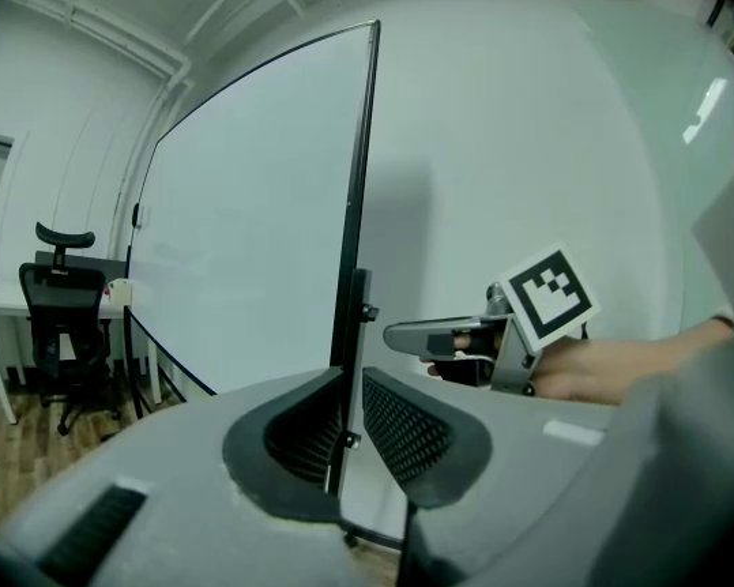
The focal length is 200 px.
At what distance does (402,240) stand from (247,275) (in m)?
0.415

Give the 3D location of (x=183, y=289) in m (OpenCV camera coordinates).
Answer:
(-0.474, 0.002, 0.421)

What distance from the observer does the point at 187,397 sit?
3.755ft

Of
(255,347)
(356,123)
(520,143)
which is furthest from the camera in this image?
(520,143)

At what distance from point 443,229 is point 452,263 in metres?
0.097

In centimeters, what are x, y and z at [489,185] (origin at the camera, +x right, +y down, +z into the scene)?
(34.5, -28.9, 47.9)

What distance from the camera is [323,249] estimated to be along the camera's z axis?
0.909ft

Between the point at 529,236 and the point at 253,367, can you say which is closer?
the point at 253,367

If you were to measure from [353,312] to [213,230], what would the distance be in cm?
37.6

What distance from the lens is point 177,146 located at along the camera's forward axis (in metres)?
0.488

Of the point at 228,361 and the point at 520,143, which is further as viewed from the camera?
the point at 520,143

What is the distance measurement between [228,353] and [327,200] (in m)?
0.348

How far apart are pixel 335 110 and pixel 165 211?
673mm

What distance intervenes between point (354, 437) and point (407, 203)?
57.4 cm

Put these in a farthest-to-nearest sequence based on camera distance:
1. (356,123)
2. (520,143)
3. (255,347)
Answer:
1. (520,143)
2. (255,347)
3. (356,123)

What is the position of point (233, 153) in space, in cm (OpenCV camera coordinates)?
(-31.0, -32.1, 35.6)

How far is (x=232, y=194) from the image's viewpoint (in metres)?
0.351

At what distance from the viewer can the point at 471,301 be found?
510 mm

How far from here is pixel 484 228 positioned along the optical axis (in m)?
0.492

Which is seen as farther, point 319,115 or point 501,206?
point 501,206

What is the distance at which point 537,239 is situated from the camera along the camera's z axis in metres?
0.443

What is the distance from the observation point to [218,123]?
387mm

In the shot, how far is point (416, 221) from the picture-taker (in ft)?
1.824
